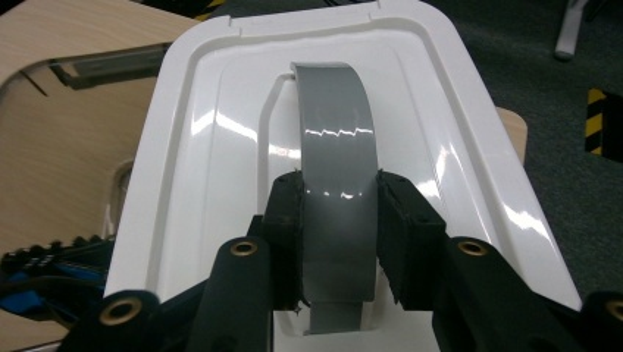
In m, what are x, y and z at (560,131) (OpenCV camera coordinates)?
(0.924, -0.165, 1.172)

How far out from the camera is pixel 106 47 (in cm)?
47.6

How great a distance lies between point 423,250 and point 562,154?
1.355m

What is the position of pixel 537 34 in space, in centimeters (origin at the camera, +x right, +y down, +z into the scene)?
(104.1, -65.2, 145.9)

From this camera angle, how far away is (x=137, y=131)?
1.157 ft

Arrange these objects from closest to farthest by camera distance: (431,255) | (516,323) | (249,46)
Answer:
(516,323) → (431,255) → (249,46)

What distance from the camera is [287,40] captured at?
0.797ft

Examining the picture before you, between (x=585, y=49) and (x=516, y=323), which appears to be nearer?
(x=516, y=323)

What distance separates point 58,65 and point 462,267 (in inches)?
13.63

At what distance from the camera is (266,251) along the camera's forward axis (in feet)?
0.226

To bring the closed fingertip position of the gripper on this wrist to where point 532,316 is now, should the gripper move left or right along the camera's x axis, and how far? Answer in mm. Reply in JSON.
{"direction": "right", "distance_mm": 27}

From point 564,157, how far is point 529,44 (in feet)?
2.025

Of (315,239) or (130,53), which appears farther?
(130,53)

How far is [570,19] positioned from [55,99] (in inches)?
75.95

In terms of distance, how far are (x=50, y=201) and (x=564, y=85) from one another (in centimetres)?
166.8

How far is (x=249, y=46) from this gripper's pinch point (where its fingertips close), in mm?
178

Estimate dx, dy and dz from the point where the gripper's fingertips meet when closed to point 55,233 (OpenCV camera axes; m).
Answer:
(-0.271, 0.053, 0.212)

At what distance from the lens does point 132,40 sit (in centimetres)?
48.5

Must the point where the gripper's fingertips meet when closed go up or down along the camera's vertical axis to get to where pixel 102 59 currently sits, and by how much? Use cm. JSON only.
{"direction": "up", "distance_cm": 10.9}

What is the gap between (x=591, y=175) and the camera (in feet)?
3.530

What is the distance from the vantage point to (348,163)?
0.364 feet

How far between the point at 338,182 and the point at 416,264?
3.9 cm

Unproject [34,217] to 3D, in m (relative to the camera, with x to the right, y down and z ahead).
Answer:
(-0.290, 0.044, 0.333)

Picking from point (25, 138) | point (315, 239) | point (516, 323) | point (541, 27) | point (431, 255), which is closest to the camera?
point (516, 323)

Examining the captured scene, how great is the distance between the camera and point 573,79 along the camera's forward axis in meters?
1.305

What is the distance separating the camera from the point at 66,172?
0.359m

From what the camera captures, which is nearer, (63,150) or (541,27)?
(63,150)
